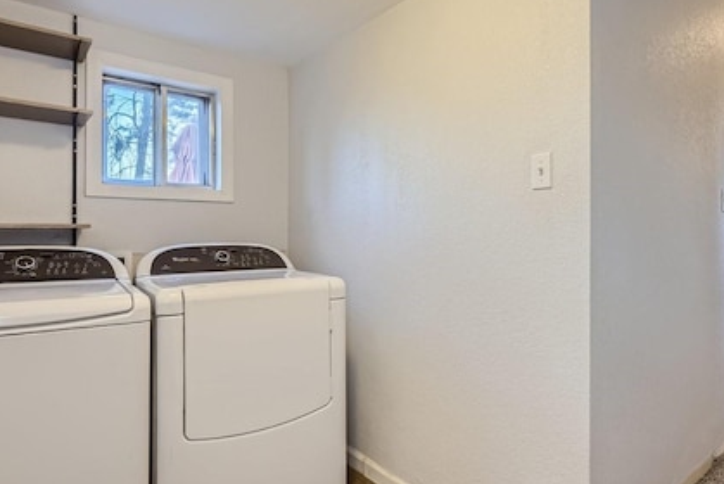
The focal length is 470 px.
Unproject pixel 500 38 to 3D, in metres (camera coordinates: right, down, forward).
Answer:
(0.49, -0.71, 1.58)

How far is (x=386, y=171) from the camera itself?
7.00 feet

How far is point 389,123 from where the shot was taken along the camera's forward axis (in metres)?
2.10

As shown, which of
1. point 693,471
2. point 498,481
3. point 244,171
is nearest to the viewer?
point 498,481

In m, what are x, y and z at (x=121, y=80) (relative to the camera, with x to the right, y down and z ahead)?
(-1.25, -0.85, 2.54)

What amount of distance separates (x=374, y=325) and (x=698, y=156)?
1640 millimetres

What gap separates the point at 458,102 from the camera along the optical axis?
5.73 ft

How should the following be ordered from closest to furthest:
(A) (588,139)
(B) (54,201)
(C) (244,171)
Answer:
1. (A) (588,139)
2. (B) (54,201)
3. (C) (244,171)

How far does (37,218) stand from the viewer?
225 centimetres

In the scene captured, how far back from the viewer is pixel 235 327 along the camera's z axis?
177 cm

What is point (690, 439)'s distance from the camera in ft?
6.18

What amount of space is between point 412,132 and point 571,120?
29.1 inches

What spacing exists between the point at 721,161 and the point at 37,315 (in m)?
2.81

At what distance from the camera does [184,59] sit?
8.49ft

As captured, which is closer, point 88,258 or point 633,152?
point 633,152

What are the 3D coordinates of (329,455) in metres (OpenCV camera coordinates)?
(-0.13, 0.90, 2.00)

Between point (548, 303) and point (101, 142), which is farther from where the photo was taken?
point (101, 142)

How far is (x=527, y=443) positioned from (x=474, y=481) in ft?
1.03

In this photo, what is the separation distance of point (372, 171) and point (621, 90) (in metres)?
1.12

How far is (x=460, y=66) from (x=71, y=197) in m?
1.90

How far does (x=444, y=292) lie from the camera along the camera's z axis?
6.02 ft

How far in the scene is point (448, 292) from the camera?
5.97ft

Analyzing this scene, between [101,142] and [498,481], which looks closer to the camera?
[498,481]
